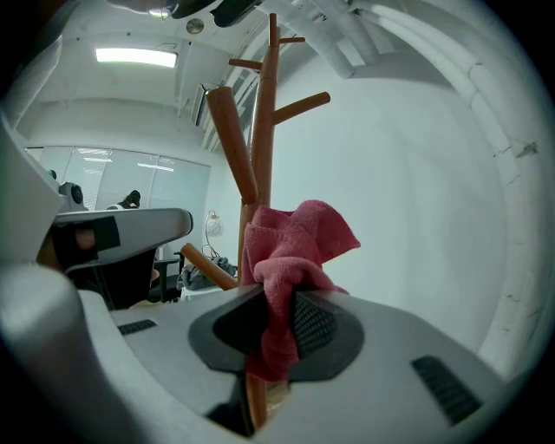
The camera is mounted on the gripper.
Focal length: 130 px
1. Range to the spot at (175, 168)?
131 cm.
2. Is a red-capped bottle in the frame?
Nope.
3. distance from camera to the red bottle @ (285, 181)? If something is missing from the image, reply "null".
null
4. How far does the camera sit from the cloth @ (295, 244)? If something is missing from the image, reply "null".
10 cm.
